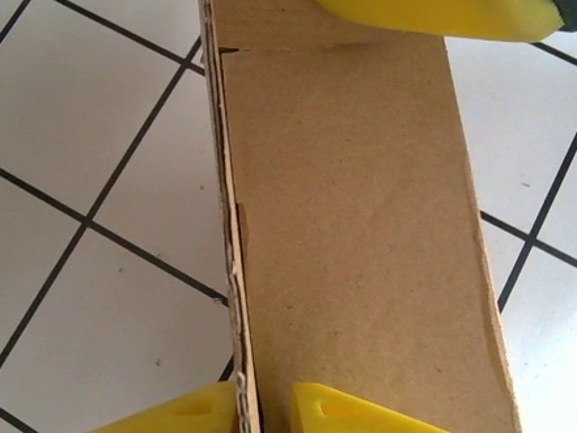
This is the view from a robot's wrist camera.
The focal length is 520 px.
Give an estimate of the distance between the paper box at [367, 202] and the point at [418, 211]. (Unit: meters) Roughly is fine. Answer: 0.01
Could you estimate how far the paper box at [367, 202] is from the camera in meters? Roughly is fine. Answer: 0.10
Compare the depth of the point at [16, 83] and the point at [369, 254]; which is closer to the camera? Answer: point at [369, 254]
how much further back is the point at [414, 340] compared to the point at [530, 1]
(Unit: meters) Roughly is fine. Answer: 0.03
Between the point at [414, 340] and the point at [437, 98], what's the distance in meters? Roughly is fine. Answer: 0.05
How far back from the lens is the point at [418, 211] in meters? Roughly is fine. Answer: 0.10
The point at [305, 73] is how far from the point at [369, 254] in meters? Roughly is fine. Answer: 0.04
